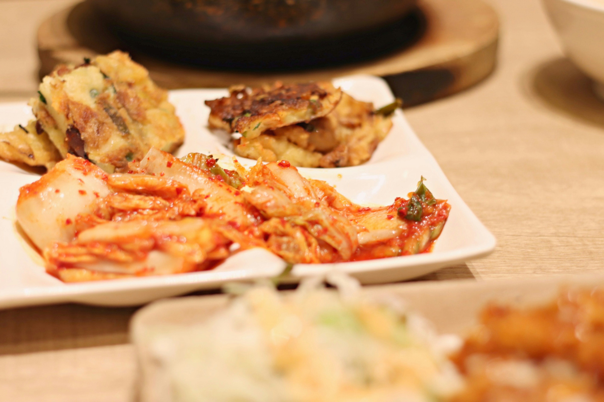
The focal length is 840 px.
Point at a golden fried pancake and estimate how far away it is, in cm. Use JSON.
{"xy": [272, 106], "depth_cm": 31.9}
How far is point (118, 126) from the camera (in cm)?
31.0
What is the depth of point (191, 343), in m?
0.215
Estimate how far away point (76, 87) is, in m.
0.309
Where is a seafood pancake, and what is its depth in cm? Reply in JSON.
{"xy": [323, 137], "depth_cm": 32.6}
